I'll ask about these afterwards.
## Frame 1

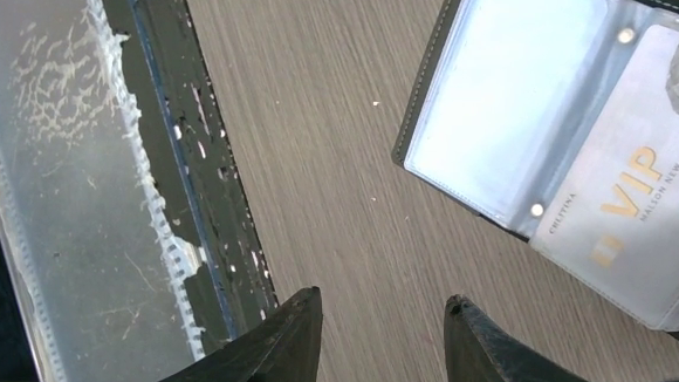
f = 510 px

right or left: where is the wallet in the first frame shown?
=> right
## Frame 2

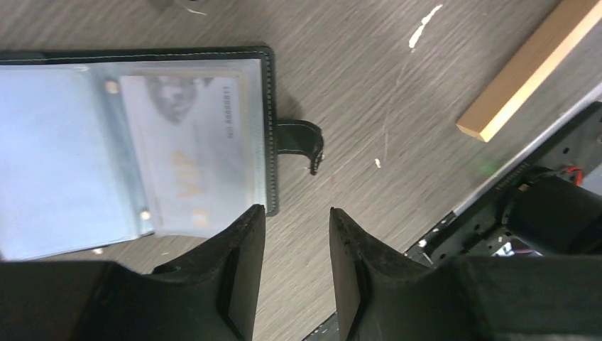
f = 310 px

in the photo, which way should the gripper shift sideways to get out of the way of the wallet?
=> right
